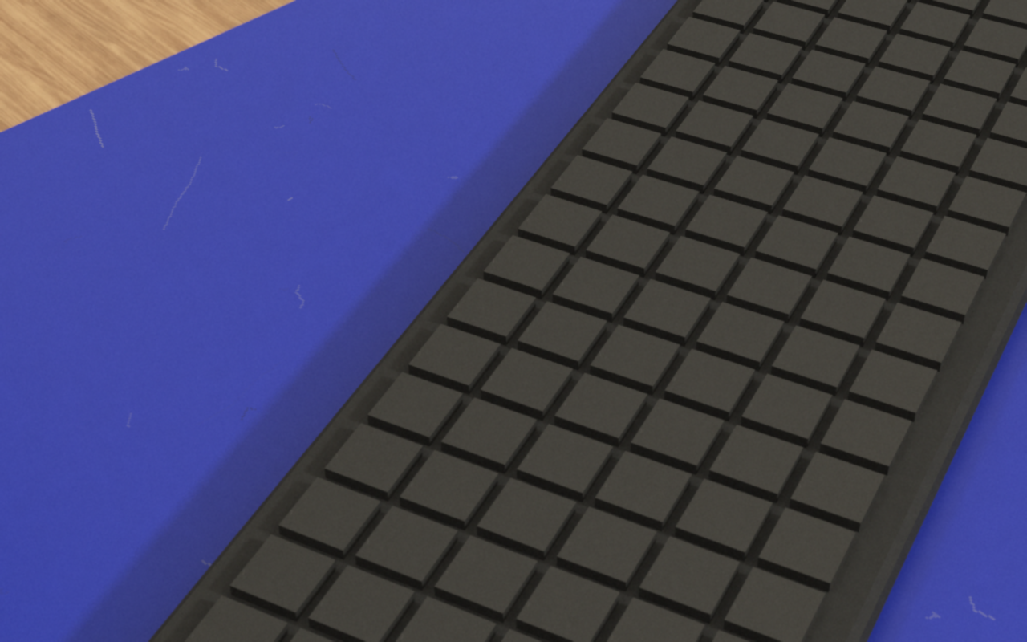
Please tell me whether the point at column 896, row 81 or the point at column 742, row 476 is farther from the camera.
The point at column 896, row 81

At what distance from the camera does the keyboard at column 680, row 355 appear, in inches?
18.1 inches

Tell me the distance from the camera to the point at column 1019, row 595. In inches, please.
16.6 inches

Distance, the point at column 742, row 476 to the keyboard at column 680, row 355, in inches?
1.7 inches

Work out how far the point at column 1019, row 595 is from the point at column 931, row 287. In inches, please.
3.4 inches

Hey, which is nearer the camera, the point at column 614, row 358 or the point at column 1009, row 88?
The point at column 614, row 358

